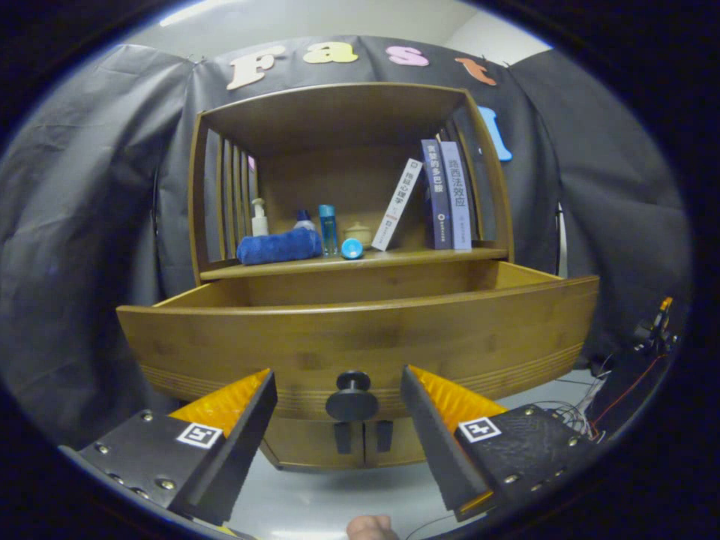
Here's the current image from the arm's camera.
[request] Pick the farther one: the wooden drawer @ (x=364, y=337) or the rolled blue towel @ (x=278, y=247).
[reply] rolled blue towel
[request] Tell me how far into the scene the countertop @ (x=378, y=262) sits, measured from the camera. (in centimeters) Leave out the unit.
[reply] 36.5
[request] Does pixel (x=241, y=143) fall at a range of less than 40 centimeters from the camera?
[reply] No
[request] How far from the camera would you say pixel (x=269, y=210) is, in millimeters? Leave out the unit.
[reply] 700
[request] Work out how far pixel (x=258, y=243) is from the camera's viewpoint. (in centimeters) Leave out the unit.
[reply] 44.5
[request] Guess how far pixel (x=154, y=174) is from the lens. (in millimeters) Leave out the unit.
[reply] 576
